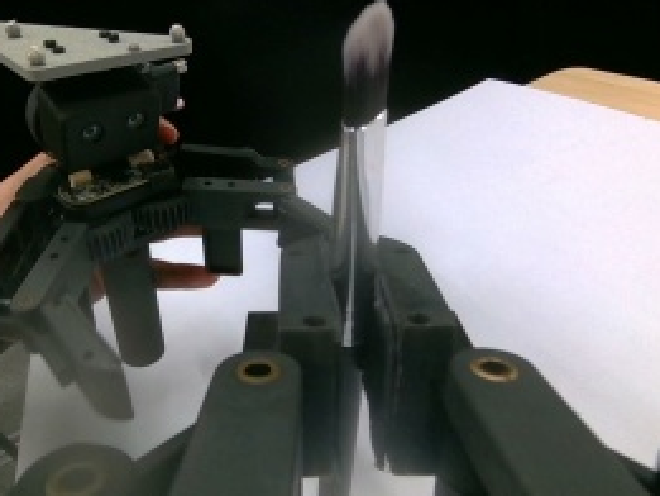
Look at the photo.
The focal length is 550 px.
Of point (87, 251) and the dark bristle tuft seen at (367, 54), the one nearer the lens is the dark bristle tuft seen at (367, 54).
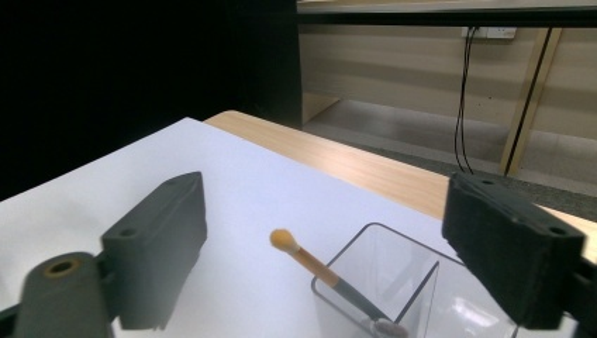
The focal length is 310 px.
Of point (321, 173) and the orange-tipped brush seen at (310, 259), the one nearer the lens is the orange-tipped brush seen at (310, 259).
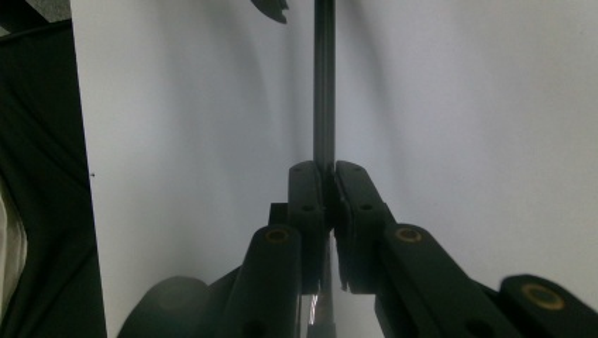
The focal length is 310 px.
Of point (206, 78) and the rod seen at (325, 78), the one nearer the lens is the rod seen at (325, 78).
